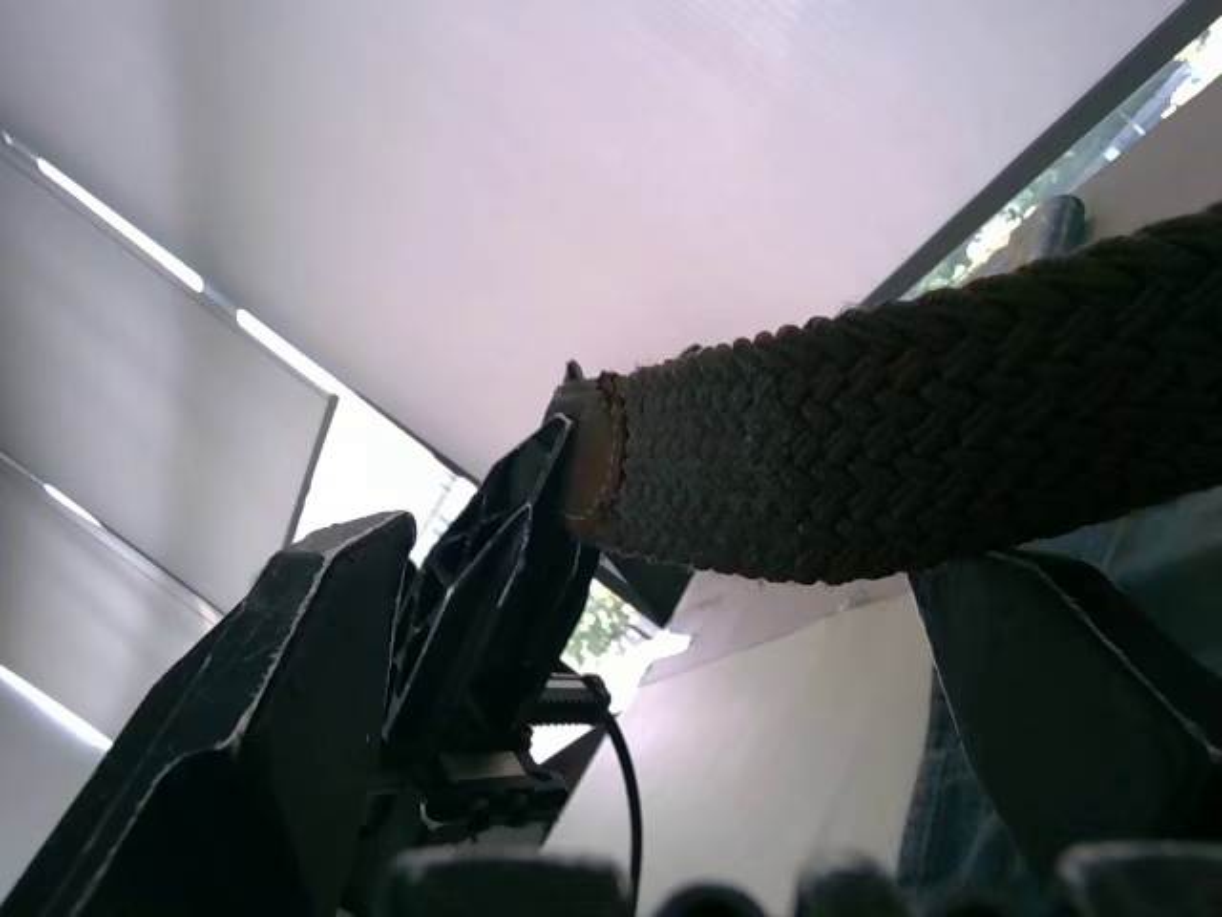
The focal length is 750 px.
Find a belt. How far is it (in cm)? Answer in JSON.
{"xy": [900, 438], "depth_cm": 6.7}
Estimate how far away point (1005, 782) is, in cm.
8.3
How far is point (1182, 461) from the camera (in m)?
0.063
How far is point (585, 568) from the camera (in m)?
0.153
